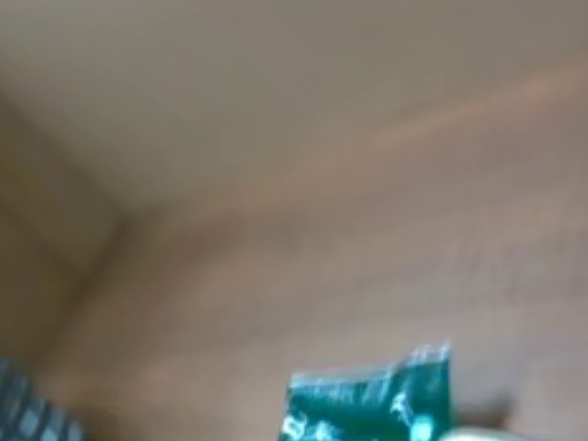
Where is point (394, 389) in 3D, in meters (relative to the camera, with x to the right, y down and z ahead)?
(0.057, 0.098, 0.479)

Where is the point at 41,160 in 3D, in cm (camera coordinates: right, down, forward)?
(-33.9, -8.0, 108.1)

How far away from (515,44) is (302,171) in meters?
0.259

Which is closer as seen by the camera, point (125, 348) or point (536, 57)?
point (536, 57)

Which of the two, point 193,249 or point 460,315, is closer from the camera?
point 460,315

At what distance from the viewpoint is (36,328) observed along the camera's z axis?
3.364 feet

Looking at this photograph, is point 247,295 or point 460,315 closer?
point 460,315

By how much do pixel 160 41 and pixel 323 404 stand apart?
1.557 ft

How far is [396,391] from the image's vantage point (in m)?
0.476

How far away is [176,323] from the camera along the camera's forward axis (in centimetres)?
80.3

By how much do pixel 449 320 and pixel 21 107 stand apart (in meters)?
0.729

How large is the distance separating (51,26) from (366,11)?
386mm

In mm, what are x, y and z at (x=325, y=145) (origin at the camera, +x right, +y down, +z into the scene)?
(30, -75, 863)

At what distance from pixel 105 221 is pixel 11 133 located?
17.2 cm

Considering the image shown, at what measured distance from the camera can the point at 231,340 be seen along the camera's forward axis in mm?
704

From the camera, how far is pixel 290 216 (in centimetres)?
79.9

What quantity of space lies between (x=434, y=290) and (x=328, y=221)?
0.188 m

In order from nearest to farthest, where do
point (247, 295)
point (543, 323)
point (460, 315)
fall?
1. point (543, 323)
2. point (460, 315)
3. point (247, 295)

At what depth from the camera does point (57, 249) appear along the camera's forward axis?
42.00 inches

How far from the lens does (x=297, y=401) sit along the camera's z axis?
0.537 m

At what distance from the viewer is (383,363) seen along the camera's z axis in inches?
21.64

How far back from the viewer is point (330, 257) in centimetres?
69.5

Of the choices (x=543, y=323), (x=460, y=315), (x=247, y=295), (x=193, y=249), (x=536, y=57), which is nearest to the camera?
(x=543, y=323)
